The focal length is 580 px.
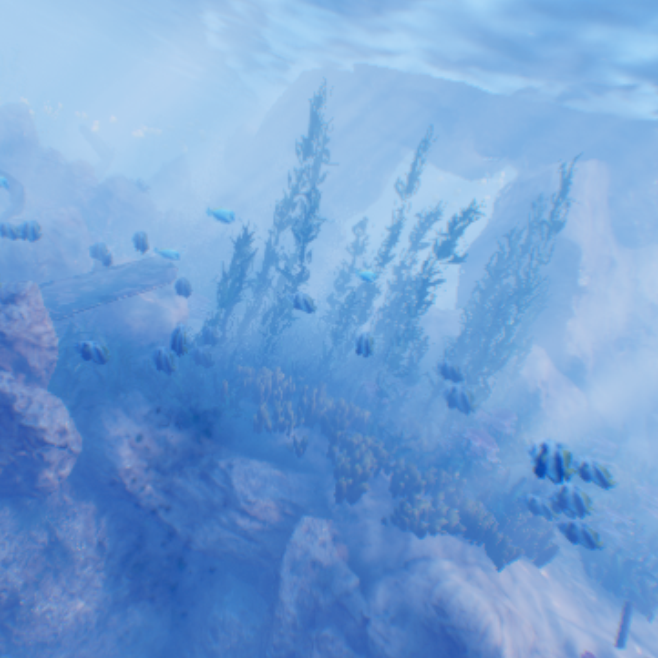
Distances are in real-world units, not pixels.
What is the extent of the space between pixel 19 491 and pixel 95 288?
17.7 ft

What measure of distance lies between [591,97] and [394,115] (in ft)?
34.7

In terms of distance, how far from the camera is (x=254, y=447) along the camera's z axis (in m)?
12.7

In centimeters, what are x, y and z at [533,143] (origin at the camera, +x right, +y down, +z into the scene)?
(868, -808, 2578)

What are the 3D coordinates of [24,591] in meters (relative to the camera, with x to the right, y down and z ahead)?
(-5.24, 4.48, 9.74)

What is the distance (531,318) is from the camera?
63.3 ft

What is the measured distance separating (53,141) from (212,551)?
66.5 metres

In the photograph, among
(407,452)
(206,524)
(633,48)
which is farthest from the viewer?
(633,48)

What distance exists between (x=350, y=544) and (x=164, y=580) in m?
3.93

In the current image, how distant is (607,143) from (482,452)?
53.6ft

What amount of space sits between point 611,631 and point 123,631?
934 centimetres

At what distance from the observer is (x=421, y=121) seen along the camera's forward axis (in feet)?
103

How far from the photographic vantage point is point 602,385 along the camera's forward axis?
24296 millimetres

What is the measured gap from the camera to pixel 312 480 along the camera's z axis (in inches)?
479

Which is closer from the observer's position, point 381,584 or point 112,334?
point 381,584

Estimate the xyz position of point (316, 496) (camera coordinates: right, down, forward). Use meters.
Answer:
(-0.32, 3.34, 11.87)

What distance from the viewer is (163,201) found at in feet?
121

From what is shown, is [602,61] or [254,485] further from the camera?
[602,61]

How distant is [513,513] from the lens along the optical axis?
44.0 ft

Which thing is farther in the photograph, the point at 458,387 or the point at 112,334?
the point at 112,334

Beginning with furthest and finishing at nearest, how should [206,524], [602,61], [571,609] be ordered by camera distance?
[602,61] → [571,609] → [206,524]

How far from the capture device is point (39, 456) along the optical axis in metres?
9.56

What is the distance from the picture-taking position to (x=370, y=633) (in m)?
10.1
